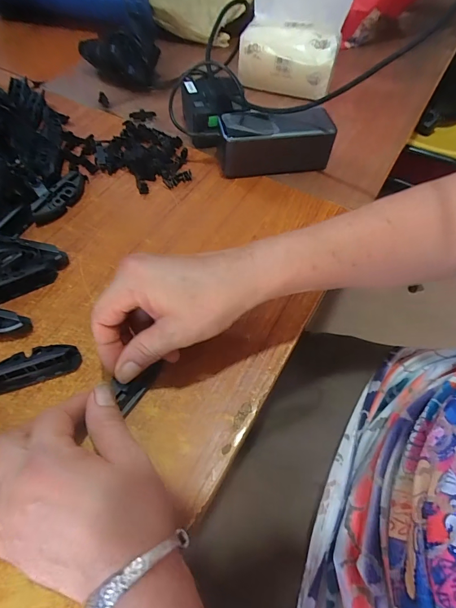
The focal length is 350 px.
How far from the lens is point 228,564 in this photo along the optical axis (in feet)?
1.01

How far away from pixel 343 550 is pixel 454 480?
0.390ft

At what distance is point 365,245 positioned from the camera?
247 mm

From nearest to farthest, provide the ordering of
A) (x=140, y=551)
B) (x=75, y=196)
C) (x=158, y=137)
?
(x=140, y=551), (x=75, y=196), (x=158, y=137)

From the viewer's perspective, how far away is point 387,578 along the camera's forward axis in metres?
0.25

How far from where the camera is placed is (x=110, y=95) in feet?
1.71

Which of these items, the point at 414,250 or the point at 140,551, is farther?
the point at 414,250

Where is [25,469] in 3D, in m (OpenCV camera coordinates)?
(-0.107, 0.088, 0.187)

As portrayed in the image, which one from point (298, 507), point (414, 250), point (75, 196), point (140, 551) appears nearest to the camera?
point (140, 551)

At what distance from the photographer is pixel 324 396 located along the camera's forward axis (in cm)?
38.7

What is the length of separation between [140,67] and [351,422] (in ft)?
1.78

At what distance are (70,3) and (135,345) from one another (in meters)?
0.72

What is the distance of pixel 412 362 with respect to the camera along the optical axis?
391 mm

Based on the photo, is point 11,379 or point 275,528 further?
point 275,528

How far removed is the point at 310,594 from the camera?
274 millimetres

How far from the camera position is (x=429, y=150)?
30.21 inches

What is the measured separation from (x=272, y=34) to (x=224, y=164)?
0.21 m

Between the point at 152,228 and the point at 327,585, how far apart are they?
357mm

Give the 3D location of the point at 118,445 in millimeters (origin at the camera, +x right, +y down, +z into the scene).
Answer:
(-66, 86, 212)

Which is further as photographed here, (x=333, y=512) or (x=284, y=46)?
(x=284, y=46)

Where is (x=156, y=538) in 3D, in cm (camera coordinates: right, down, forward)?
(-3.6, 11.8, 17.7)

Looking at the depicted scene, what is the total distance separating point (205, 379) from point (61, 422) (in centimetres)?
11.1

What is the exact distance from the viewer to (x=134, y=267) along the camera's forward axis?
22.9cm
